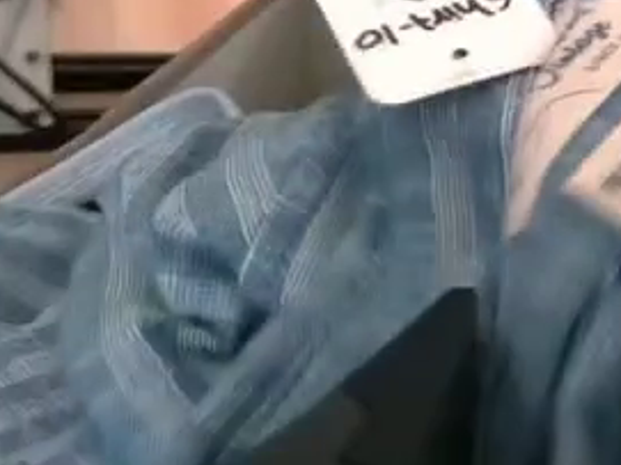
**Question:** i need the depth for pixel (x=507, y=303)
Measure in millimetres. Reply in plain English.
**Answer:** Roughly 102 mm from the viewpoint.

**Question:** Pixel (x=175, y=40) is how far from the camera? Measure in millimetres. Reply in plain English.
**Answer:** It's about 620 mm away.

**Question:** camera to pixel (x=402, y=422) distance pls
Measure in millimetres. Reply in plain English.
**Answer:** About 69 mm from the camera.

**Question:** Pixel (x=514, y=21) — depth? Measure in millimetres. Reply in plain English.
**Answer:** 124 mm from the camera.

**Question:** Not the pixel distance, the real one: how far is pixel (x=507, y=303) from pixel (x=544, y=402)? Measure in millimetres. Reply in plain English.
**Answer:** Estimated: 15 mm.

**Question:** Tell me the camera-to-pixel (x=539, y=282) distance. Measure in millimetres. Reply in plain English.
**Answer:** 100 mm, roughly.

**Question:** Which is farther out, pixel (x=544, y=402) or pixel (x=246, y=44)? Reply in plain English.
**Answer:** Pixel (x=246, y=44), by depth.

